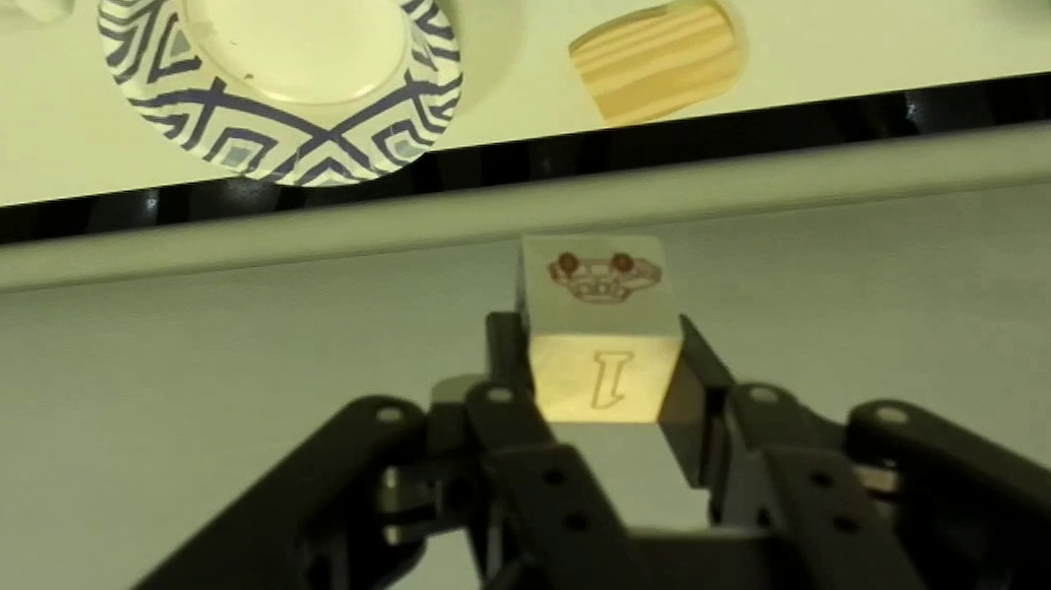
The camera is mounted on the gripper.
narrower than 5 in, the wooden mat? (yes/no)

yes

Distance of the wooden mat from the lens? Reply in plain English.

Approximately 13.5 in.

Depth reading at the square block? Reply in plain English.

Depth: 6.1 in.

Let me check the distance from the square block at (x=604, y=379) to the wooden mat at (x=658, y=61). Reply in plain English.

It's about 9.2 in.

